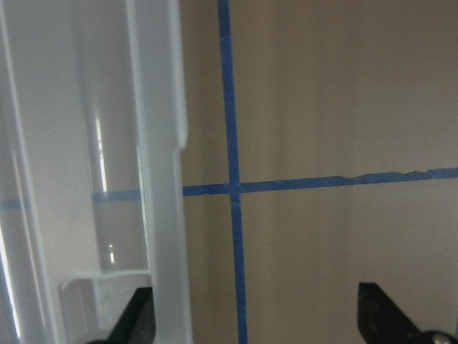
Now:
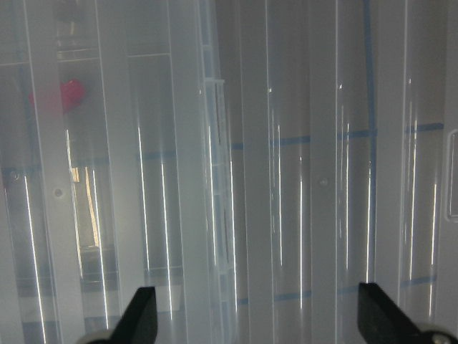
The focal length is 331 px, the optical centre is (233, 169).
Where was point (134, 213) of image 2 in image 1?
out of view
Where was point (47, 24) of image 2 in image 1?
out of view
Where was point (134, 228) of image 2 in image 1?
out of view
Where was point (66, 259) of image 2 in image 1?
out of view
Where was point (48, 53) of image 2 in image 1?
out of view
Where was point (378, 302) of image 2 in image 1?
on the gripper
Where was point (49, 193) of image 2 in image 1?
out of view
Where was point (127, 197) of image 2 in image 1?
out of view
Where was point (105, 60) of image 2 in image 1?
out of view
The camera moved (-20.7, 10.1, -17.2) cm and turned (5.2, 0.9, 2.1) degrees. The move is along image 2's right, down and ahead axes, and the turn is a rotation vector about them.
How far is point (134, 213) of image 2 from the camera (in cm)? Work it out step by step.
In image 1: out of view, so can't triangulate
Depth ≈ 30.5 cm
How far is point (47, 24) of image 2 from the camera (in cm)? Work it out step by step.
In image 1: out of view, so can't triangulate
Depth ≈ 28.9 cm
